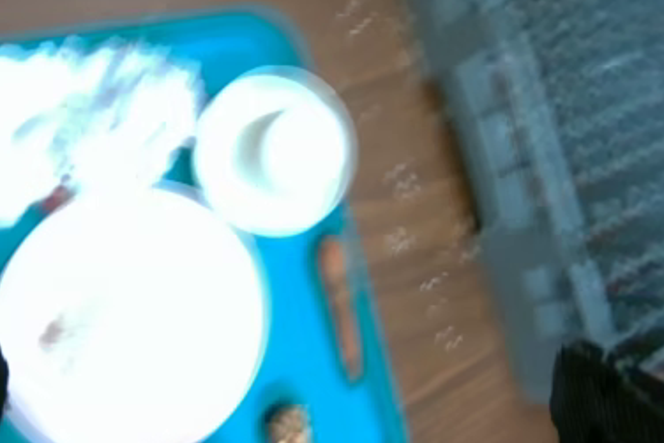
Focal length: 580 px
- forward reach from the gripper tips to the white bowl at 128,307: 242mm
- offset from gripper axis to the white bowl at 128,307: left by 107mm; down by 198mm
